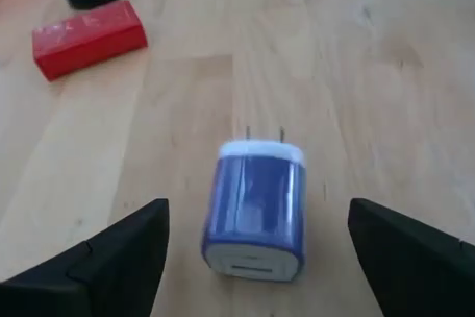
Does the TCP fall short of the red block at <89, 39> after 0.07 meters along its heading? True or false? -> True.
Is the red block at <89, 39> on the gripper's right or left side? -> Hmm, left.
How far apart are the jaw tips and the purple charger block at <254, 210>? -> The gap is 1.9 centimeters.
